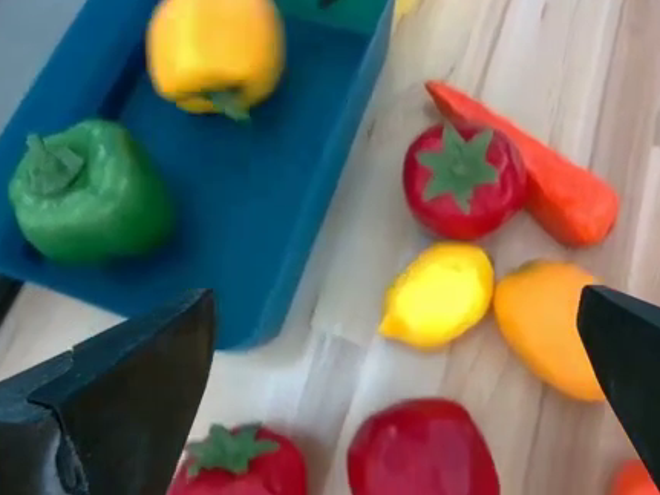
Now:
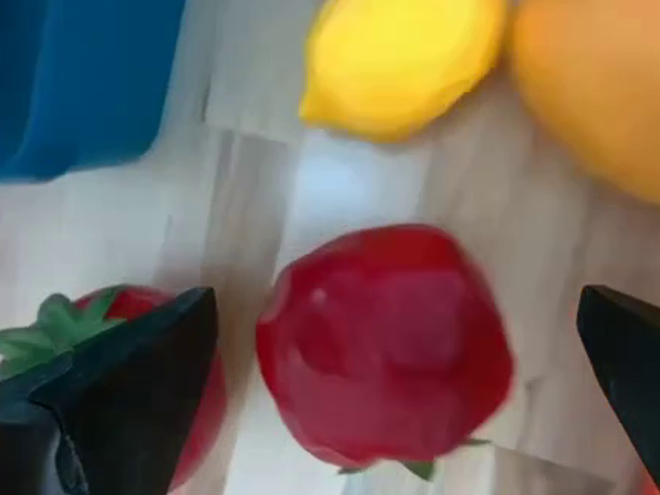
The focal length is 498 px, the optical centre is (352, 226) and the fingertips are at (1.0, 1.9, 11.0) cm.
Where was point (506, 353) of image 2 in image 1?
[496, 476]
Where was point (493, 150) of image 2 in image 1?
[485, 360]
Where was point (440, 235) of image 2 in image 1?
[458, 403]
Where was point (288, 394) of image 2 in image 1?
[372, 491]
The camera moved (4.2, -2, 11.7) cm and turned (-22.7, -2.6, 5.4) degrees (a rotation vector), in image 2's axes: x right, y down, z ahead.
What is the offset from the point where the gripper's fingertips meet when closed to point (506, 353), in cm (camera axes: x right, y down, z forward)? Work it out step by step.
Match in image 1: (496, 476)
Lens distortion: small
With the camera's turn undone = (496, 476) rotated by (22.7, 2.6, -5.4) degrees = (517, 249)
Shift in y = 249 - 353 = -104 px
Pixels from centre = 249 - 226 = 23 px
Depth = (focal length × move down - pixels from centre × move ahead) / shift = (498 × (-2) - 23 × 11.7) / (-104) = (-996 - 269.1) / (-104) = -1265.1 / (-104) = 12.2 cm
Right of the camera = (x - centre x) × depth / focal length = (506 - 352) × 12.2 / 498 = 3.8 cm
Down from the camera = (y - centre y) × depth / focal length = (353 - 226) × 12.2 / 498 = 3.1 cm
From the fingertips = (right, down, depth) - fingertips = (3.8, 3.1, 12.2) - (1.0, 1.9, 11.0) = (2.8, 1.2, 1.2) cm
Would the fingertips close on that exact spot? maybe
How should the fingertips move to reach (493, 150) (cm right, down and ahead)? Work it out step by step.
Match in image 1: (485, 360)
Lens distortion: small
With the camera's turn undone = (485, 360) rotated by (22.7, 2.6, -5.4) degrees = (509, 146)
Shift in x = 509 - 493 = 16 px
Pixels from centre = 509 - 352 = 157 px
Depth = (focal length × move right - pixels from centre × move ahead) / shift = (498 × 4.2 - 157 × 11.7) / 16 = (2091.6 - 1836.9) / 16 = 254.7 / 16 = 15.9 cm
Right of the camera = (x - centre x) × depth / focal length = (493 - 352) × 15.9 / 498 = 4.5 cm
Down from the camera = (y - centre y) × depth / focal length = (150 - 226) × 15.9 / 498 = -2.4 cm
From the fingertips = (right, down, depth) - fingertips = (4.5, -2.4, 15.9) - (1.0, 1.9, 11.0) = (3.5, -4.3, 4.9) cm
Would the fingertips close on that exact spot? no
